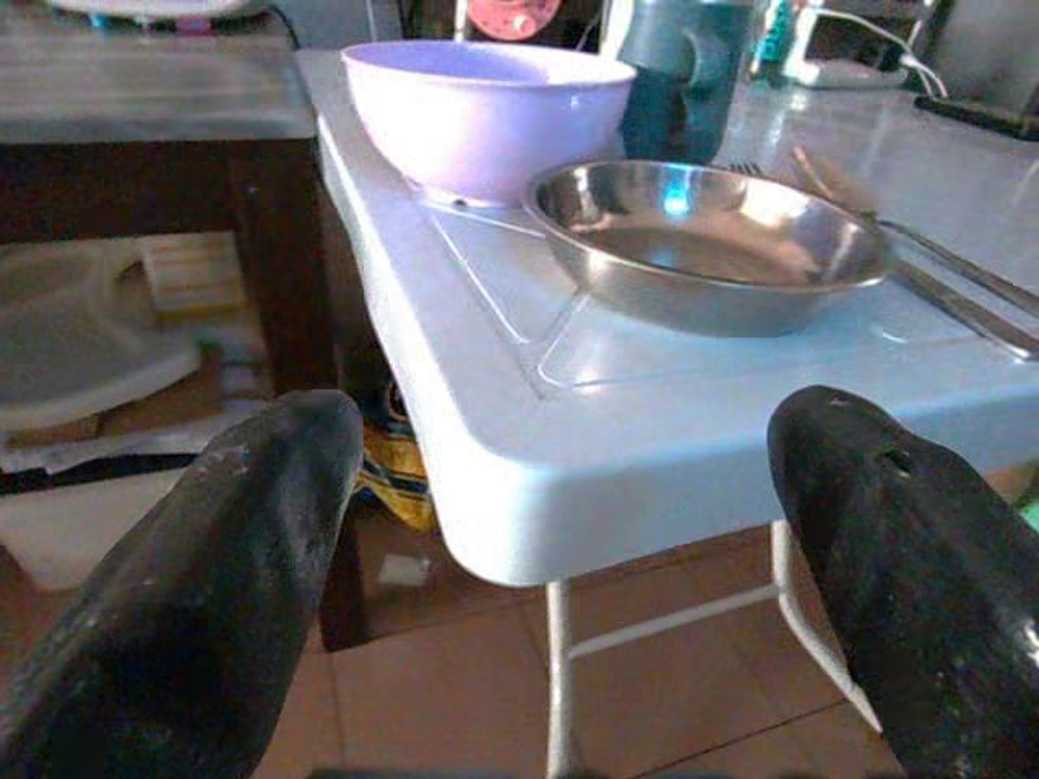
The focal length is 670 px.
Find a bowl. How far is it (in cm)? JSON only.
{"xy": [466, 117], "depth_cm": 27.8}
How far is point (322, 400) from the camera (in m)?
0.093
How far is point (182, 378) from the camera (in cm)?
89.0
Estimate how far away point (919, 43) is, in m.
0.977
